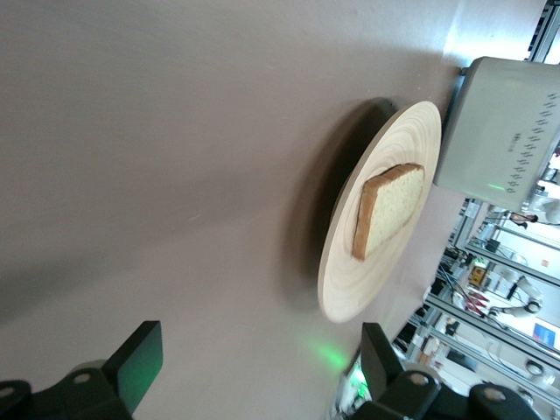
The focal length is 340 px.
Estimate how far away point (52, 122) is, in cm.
14.7
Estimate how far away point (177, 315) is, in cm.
25.5
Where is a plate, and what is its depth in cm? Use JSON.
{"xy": [346, 281], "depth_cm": 44.7}
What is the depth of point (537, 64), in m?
0.538
